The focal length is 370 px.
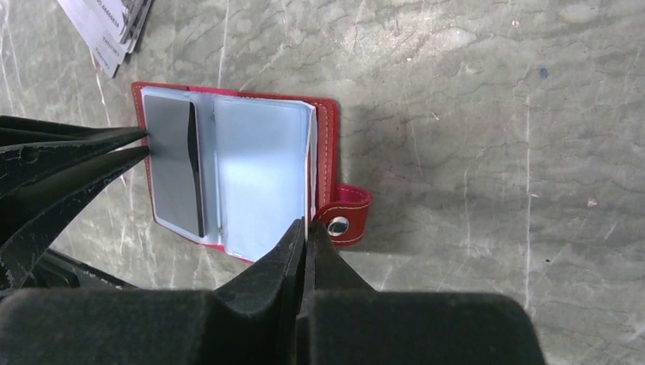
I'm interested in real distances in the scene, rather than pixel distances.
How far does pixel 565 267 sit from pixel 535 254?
0.01m

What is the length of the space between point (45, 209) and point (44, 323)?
0.633ft

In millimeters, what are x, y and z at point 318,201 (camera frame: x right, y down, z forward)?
(-2, 9, 186)

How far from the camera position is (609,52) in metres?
0.11

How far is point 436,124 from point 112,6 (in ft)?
0.67

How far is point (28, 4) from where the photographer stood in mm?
295

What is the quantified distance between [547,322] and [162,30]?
24.9cm

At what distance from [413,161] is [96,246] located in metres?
0.34

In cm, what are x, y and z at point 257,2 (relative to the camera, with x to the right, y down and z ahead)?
(-3.2, -8.7, 17.8)

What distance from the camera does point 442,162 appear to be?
6.06 inches

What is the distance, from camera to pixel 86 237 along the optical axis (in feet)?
1.23

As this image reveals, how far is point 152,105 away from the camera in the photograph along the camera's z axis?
0.762 feet

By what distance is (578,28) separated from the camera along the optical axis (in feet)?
0.38

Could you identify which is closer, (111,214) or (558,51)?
(558,51)

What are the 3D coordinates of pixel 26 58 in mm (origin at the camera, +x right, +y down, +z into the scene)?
(-263, -110, 325)

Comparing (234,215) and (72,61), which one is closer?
(234,215)

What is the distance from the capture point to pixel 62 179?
20.7 centimetres

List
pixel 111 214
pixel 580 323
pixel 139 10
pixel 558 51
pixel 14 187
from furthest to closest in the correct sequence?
pixel 111 214, pixel 139 10, pixel 14 187, pixel 580 323, pixel 558 51

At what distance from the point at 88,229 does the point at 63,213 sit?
19.4 centimetres

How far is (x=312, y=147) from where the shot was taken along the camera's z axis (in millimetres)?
179

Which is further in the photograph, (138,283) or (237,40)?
(138,283)

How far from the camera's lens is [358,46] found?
0.518ft

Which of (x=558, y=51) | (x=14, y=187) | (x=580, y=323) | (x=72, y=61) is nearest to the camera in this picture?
(x=558, y=51)
